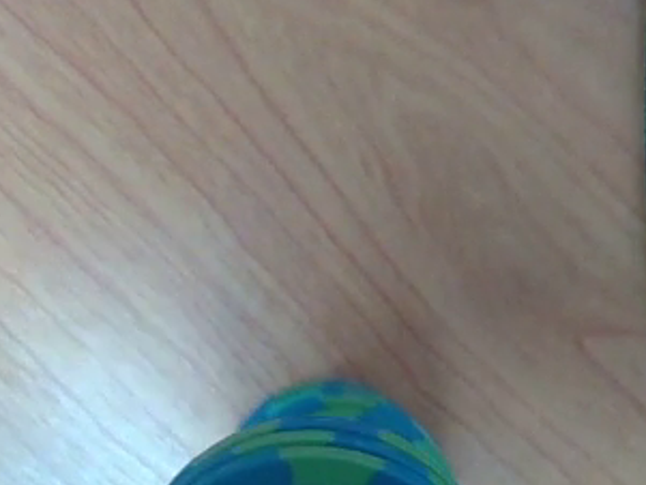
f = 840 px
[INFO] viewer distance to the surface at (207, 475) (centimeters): 8.1
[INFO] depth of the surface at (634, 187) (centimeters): 15.9
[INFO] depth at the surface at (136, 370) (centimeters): 16.1
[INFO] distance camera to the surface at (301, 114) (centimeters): 16.0
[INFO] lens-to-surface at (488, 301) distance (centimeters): 16.0
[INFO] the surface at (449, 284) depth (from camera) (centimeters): 16.0
